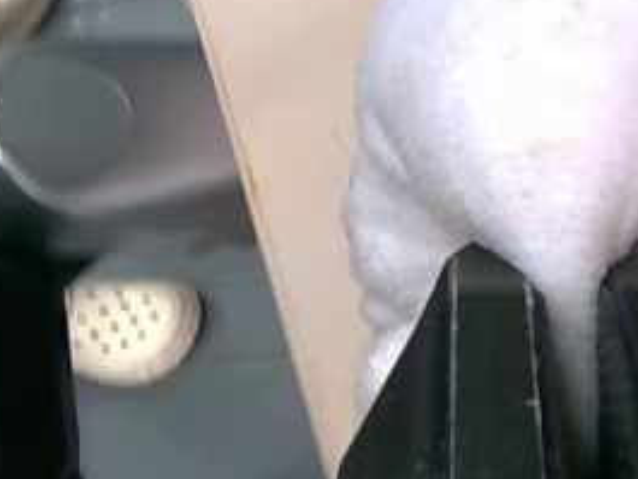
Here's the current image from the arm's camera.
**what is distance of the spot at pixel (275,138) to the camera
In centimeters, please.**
Roughly 18.9 centimeters from the viewpoint.

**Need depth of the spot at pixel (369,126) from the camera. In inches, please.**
I'd say 3.8 inches.

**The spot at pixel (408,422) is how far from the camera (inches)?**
Somewhere near 2.7 inches.

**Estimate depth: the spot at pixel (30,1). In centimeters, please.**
About 127.7 centimeters.

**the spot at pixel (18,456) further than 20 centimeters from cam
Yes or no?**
Yes.

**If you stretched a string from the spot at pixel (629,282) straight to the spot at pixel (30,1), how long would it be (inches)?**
I get 51.5 inches.

